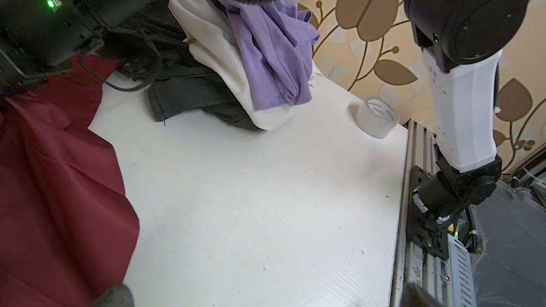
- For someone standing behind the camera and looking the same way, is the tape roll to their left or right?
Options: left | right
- right
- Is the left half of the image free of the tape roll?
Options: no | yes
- yes
